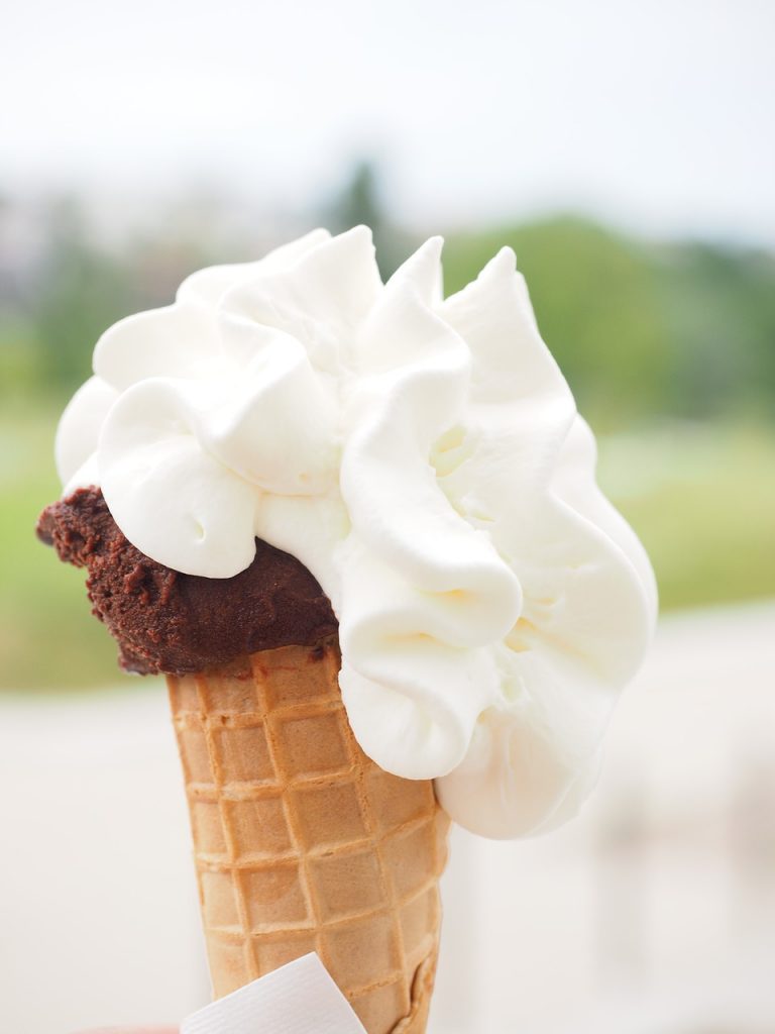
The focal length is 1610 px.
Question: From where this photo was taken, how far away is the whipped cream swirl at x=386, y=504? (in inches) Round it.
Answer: Around 10 in.

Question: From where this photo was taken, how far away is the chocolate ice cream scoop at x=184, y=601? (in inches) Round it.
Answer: Around 11 in.

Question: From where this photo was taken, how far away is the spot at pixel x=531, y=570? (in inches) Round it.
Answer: Around 11 in.

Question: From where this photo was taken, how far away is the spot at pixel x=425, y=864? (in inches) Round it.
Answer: Around 12 in.

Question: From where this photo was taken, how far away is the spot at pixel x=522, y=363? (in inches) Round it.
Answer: Around 11 in.

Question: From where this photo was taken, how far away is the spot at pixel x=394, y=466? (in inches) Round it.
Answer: Around 10 in.

